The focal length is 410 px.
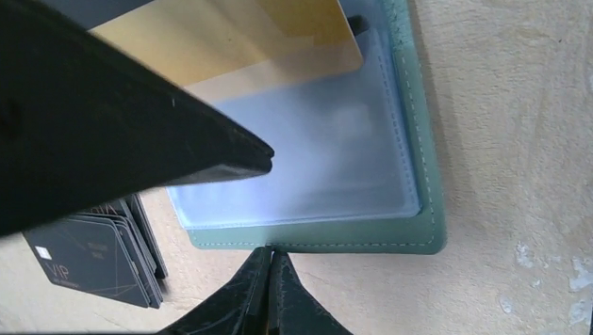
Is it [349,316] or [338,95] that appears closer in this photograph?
[338,95]

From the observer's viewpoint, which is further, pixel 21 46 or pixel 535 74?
pixel 535 74

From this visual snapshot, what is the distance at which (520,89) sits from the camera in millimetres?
104

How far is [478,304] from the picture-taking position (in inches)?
5.42

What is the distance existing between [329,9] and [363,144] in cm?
3.8

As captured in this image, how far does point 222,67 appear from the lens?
0.386ft

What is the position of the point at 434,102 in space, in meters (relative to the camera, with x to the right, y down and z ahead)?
(0.038, -0.018, 0.114)

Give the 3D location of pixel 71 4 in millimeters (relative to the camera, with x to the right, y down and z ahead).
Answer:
(-62, -45, 112)

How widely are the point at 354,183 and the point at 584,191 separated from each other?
62mm

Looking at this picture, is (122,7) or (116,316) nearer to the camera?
(122,7)

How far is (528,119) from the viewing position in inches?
4.18

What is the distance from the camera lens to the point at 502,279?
13.0 cm

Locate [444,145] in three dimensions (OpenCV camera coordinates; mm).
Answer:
(43, -6, 118)

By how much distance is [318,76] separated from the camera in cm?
11.3

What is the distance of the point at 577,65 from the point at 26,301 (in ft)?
1.221

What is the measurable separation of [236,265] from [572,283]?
127mm

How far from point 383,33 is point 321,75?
0.064 ft

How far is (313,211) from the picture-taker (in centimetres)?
13.2

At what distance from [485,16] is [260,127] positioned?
67mm

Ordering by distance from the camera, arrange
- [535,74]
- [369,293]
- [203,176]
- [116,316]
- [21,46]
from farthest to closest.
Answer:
[116,316] > [369,293] > [535,74] > [203,176] > [21,46]

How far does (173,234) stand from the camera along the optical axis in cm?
19.0

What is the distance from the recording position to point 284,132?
12.4 cm

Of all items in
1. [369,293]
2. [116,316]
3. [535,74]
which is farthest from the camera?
[116,316]
